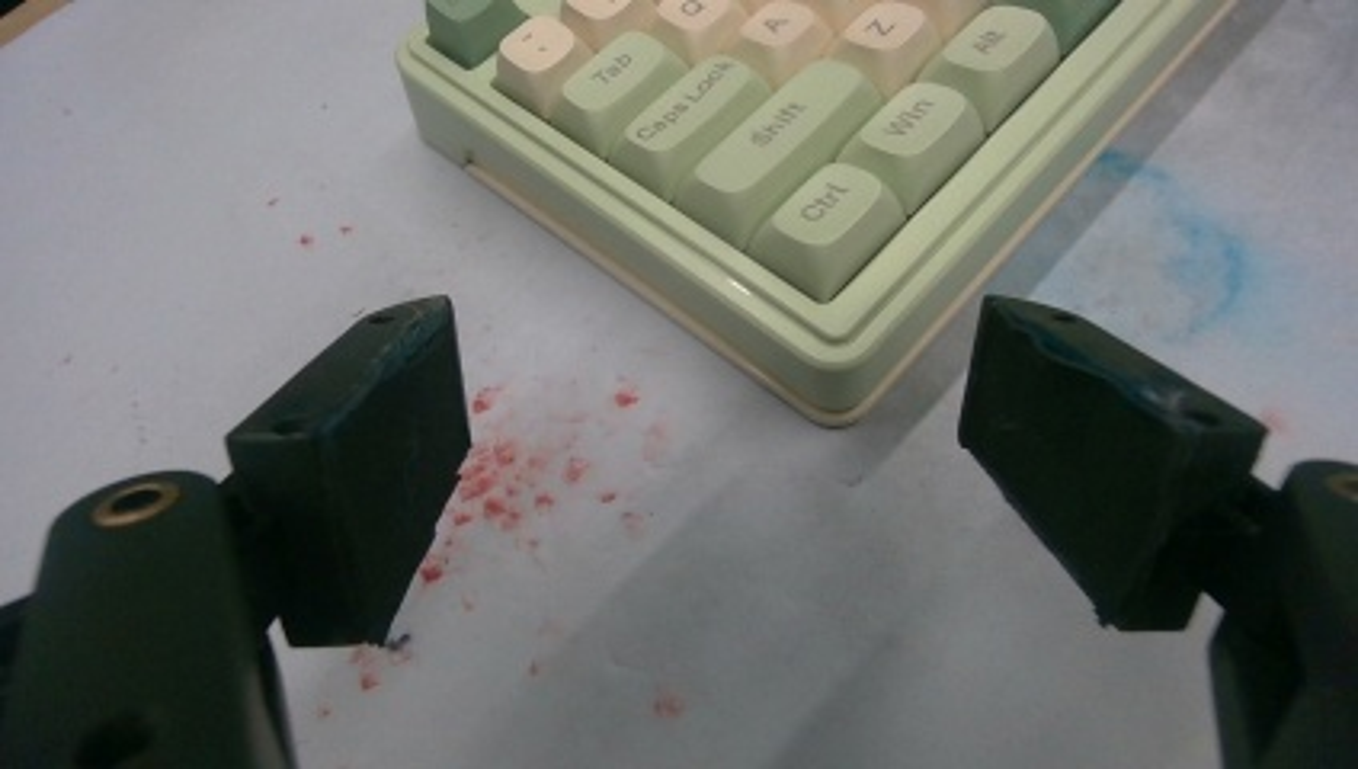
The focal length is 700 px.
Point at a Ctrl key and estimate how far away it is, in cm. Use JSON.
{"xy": [821, 235], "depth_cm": 11.4}
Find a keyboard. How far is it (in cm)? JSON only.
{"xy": [799, 158], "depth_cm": 12.4}
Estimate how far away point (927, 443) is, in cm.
12.4
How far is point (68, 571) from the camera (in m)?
0.060
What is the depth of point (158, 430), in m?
0.166
